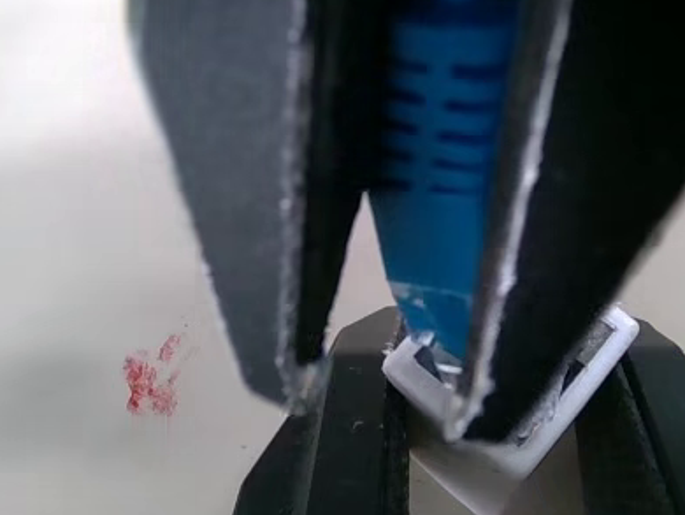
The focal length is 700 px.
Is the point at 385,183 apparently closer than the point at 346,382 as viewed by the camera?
Yes

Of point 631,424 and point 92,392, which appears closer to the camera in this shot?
point 631,424

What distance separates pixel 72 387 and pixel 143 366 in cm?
1.1

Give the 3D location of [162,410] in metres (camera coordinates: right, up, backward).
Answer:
(-0.026, -0.023, -0.106)

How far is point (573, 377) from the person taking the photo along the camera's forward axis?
0.073 meters

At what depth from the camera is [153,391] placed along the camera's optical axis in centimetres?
10.8

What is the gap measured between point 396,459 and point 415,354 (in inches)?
0.45

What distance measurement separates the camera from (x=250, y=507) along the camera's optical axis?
0.064m

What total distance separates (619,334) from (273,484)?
0.039 m

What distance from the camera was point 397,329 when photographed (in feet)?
0.265

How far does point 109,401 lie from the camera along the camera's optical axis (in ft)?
0.353

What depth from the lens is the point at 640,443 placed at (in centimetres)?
6.2

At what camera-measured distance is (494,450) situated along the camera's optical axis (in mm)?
73

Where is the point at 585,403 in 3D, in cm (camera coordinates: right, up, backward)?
(2.9, -1.7, -7.8)

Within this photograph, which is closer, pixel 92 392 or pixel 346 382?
pixel 346 382

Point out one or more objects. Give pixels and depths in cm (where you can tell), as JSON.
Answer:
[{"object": "cable", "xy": [447, 118]}, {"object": "white coupler", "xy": [487, 477], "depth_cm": 7.4}]

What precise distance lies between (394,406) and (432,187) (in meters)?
0.031

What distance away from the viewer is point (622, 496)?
6.6cm
